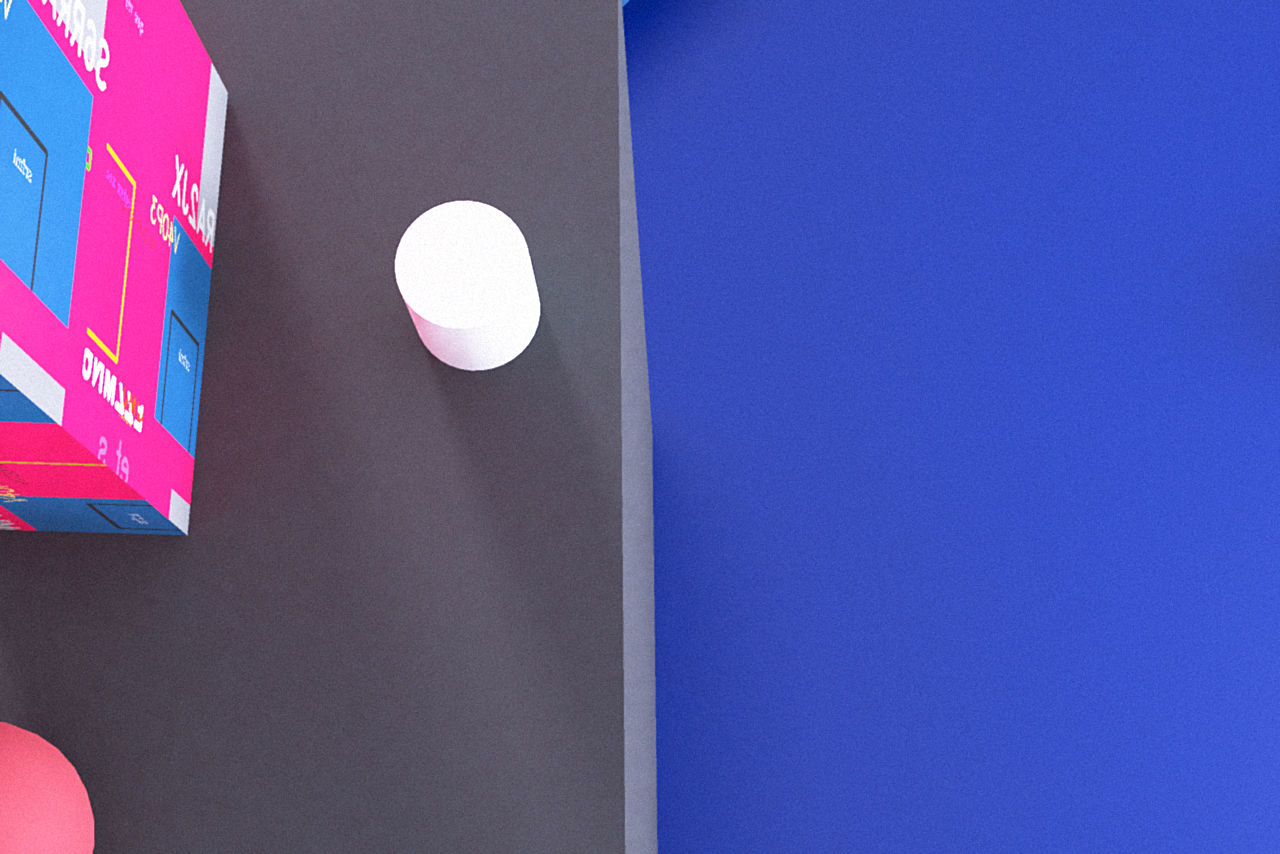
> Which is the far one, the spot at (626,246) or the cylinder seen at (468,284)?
the spot at (626,246)
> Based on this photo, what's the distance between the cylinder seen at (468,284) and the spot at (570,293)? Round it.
about 3 cm
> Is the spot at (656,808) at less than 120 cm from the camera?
yes
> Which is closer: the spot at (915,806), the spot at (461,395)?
the spot at (461,395)
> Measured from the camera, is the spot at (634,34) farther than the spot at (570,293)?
yes
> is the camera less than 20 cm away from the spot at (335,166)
no
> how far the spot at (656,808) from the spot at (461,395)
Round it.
about 39 cm
